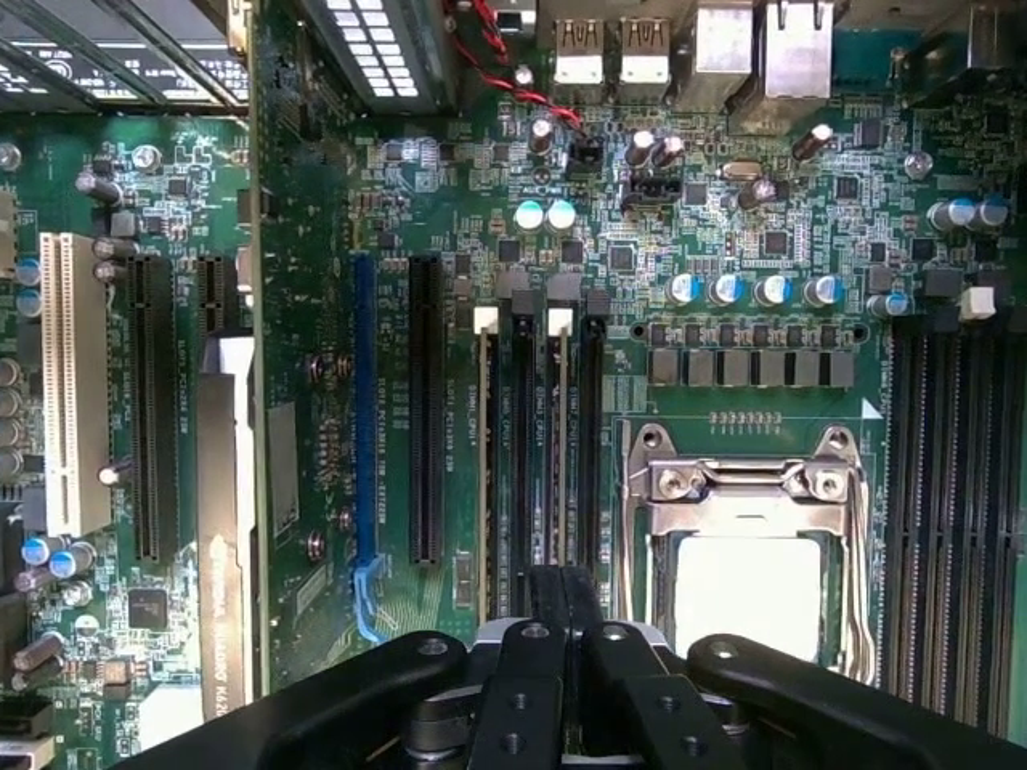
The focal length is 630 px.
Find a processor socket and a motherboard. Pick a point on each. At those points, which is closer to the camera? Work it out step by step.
Processor socket: at (745, 546), depth ≈ 18.5 cm
Motherboard: at (321, 239), depth ≈ 15.1 cm
Compare the depths: 15.1 < 18.5
Answer: motherboard
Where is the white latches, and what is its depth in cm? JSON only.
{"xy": [487, 318], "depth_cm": 17.0}
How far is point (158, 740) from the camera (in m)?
0.19
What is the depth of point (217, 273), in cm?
18.1
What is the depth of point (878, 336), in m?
0.19
